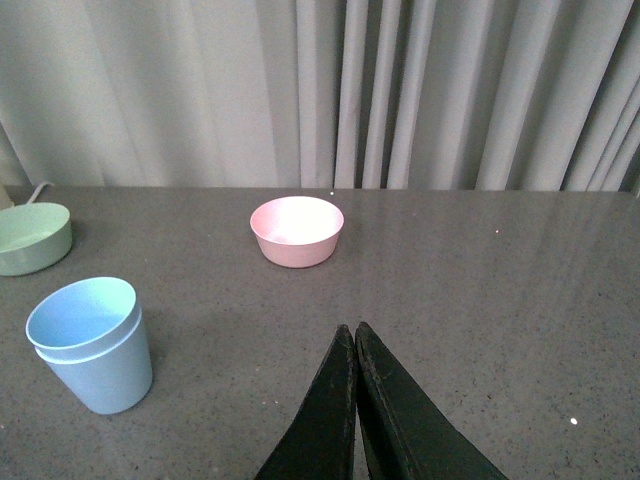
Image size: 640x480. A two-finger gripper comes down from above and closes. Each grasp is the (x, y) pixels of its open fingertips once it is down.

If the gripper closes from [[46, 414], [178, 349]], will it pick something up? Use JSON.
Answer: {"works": false, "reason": "slips"}

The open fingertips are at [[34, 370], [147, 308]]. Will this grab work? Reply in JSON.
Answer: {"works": true}

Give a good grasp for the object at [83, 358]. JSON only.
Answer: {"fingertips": [[29, 365], [152, 312]]}

